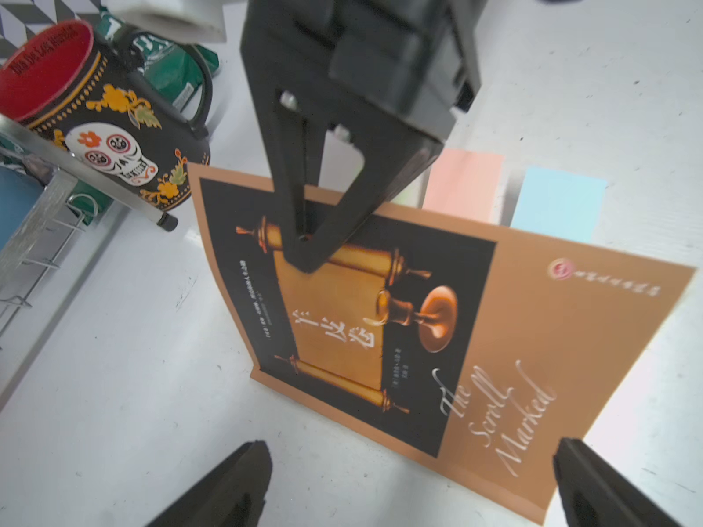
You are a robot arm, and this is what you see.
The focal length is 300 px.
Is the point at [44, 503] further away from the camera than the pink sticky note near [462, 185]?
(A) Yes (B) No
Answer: A
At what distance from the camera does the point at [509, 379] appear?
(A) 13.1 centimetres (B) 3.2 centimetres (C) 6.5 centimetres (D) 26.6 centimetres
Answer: A
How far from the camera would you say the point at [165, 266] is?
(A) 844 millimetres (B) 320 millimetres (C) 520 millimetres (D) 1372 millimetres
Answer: B
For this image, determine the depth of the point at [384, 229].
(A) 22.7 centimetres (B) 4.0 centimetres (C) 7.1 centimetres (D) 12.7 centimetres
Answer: D
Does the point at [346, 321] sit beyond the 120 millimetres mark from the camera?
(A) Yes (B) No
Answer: A
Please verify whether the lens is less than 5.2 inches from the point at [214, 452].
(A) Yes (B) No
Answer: B
